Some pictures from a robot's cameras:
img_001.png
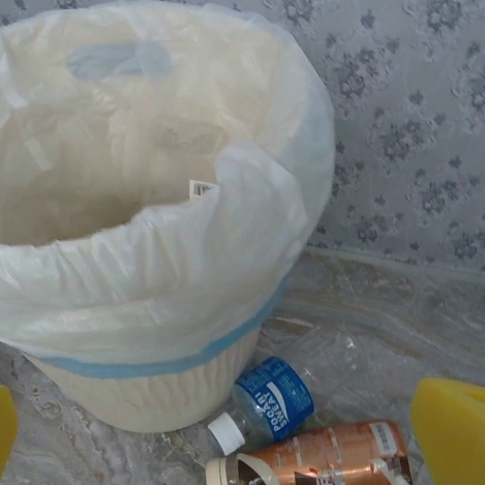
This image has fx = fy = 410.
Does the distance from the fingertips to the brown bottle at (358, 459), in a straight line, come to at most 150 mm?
Nope.
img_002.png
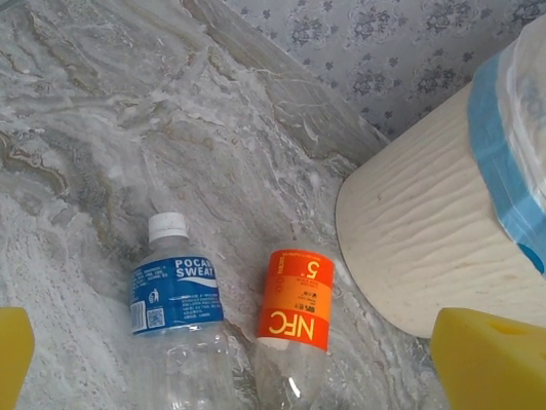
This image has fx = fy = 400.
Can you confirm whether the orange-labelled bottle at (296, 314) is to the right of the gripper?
Yep.
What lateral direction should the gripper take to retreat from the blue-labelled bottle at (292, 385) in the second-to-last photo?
Left.
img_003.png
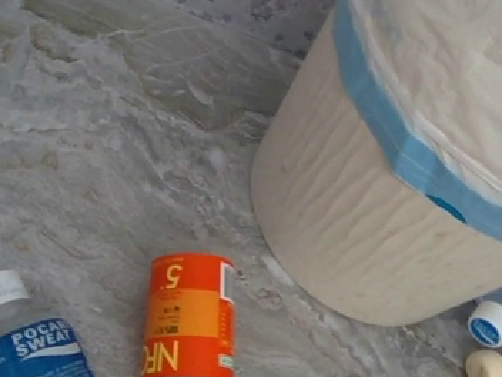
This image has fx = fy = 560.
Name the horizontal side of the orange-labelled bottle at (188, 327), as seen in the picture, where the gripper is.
Right.
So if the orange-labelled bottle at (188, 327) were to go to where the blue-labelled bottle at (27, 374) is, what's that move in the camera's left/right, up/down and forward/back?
Left 80 mm / down 8 mm / back 47 mm.
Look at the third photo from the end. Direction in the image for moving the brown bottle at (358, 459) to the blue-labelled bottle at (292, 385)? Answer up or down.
Up.
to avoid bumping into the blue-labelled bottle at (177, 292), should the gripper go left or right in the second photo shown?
Right.
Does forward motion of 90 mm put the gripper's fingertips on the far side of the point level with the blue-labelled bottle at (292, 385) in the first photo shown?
Nope.
